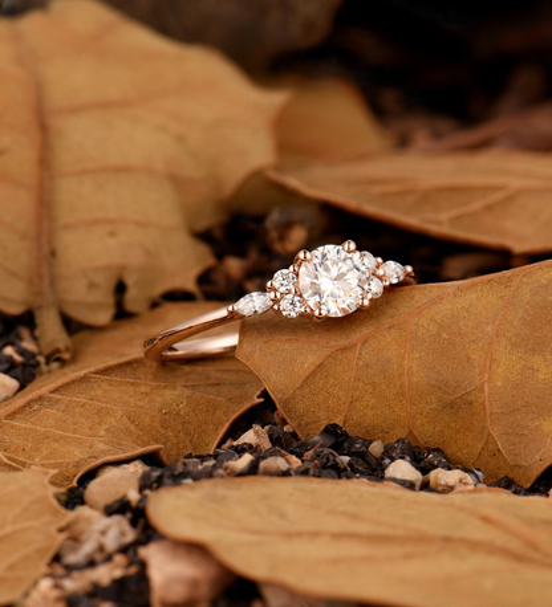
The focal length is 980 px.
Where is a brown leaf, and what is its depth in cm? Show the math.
Location: (328, 122)
Opposite edges: (277, 119), (382, 127)
Span in pixels = √((382 − 277)² + (127 − 119)²) = 105 px
Physical span ≈ 1.2 cm
Distance = focal length × physical span ÷ span in pixels = 980 × 1.2 ÷ 105 = 11.2 cm
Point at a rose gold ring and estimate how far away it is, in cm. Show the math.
Location: (289, 298)
Opposite edges: (143, 351), (409, 267)
Span in pixels = √((409 − 143)² + (351 − 267)²) = 279 px
Physical span ≈ 2.0 cm
Distance = focal length × physical span ÷ span in pixels = 980 × 2.0 ÷ 279 = 7.0 cm
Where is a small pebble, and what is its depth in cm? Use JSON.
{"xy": [94, 537], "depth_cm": 5.6}
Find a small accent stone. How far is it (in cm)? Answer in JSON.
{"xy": [450, 480], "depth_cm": 6.1}
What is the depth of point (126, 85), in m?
0.09
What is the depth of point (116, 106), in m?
0.09
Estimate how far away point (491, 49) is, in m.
0.12
